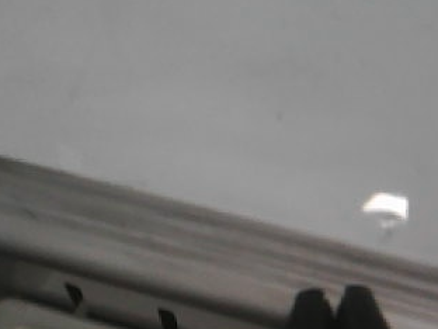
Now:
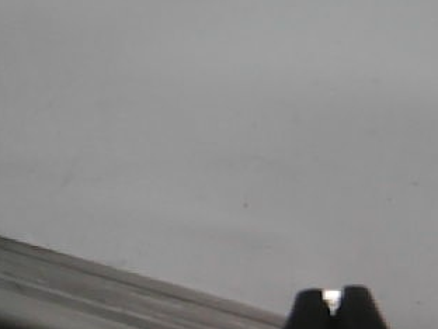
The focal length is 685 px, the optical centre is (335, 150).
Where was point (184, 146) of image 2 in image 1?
[204, 46]
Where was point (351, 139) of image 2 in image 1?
[402, 30]
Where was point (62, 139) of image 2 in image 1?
[62, 43]
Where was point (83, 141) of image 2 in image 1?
[87, 44]
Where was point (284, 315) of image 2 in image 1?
[330, 238]
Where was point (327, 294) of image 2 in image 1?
on the gripper
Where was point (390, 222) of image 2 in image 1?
out of view
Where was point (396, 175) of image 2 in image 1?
out of view
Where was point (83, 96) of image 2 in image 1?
out of view
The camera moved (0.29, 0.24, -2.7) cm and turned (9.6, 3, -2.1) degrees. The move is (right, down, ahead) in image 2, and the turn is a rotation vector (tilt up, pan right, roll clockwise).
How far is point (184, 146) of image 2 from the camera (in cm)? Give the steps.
Match in image 1: (204, 46)
Lens distortion: small
With the camera's turn undone = (204, 46) rotated by (-9.6, -3, 2.1) degrees = (170, 156)
Parallax in x = 170 - 184 = -14 px
Pixels from centre = 170 - 335 = -165 px
Depth = (focal length × move right - pixels from centre × move ahead) / parallax = (685 × 0.29 - (-165) × (-2.7)) / (-14) = (198.65 - 445.5) / (-14) = -246.85 / (-14) = 17.6 cm
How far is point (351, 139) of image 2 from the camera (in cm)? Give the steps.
Match in image 1: (402, 30)
Lens distortion: small
With the camera's turn undone = (402, 30) rotated by (-9.6, -3, 2.1) degrees = (367, 148)
Parallax in x = 367 - 351 = 16 px
Pixels from centre = 367 - 335 = 32 px
Depth = (focal length × move right - pixels from centre × move ahead) / parallax = (685 × 0.29 - 32 × (-2.7)) / 16 = (198.65 - (-86.4)) / 16 = 285.05 / 16 = 17.8 cm
